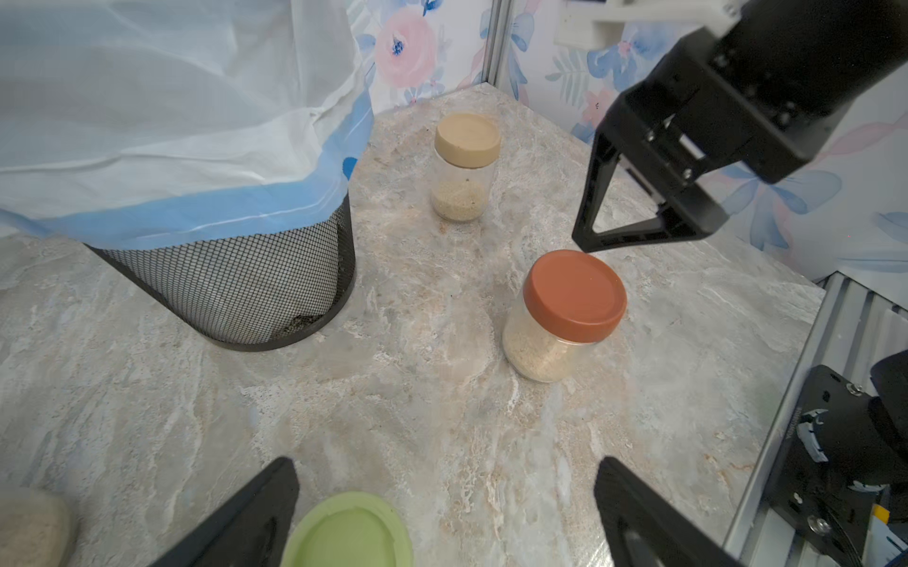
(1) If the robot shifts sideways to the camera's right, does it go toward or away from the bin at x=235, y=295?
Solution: Away from.
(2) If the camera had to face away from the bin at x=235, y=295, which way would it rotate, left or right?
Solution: Right.
